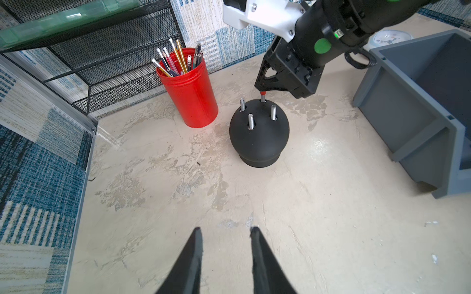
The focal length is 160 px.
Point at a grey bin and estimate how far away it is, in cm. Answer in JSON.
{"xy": [407, 101], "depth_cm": 27.0}
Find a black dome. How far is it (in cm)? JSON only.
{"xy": [258, 138], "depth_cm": 27.8}
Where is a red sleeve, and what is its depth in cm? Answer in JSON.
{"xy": [262, 93], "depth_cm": 28.5}
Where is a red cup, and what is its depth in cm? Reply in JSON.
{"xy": [190, 96], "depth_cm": 36.9}
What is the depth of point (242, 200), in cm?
32.4
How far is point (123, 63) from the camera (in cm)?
49.1
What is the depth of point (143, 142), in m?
0.46
